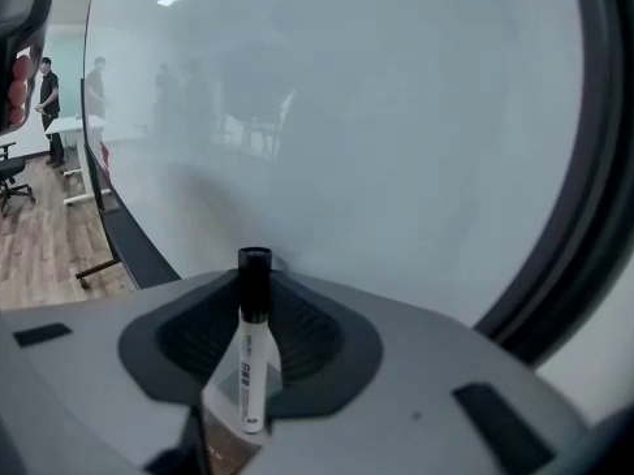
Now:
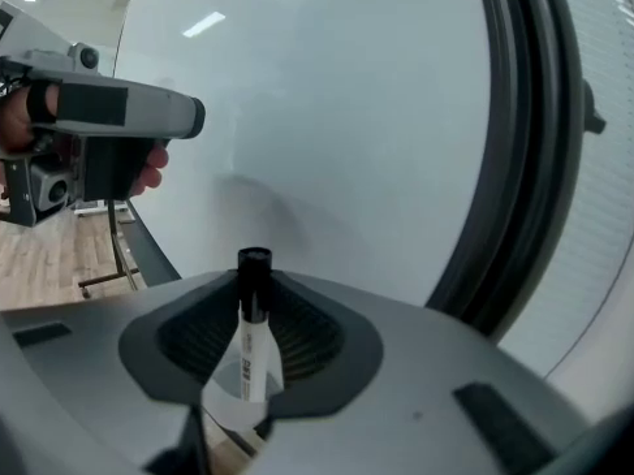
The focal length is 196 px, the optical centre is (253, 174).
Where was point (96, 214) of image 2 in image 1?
[85, 200]
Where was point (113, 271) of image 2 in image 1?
[109, 258]
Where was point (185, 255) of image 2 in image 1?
[182, 251]
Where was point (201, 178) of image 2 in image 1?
[189, 164]
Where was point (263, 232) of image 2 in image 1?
[271, 228]
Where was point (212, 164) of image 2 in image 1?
[201, 147]
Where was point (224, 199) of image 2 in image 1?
[219, 189]
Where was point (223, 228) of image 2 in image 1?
[220, 221]
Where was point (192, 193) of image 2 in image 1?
[179, 181]
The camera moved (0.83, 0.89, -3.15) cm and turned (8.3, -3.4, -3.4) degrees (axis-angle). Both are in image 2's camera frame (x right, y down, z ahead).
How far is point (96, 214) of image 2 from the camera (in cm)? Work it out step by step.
Match in image 1: (85, 200)
Lens distortion: too large to triangulate
Estimated depth ≈ 191.4 cm
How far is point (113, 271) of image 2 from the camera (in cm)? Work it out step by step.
Match in image 1: (109, 258)
Lens distortion: too large to triangulate
Estimated depth ≈ 130.3 cm
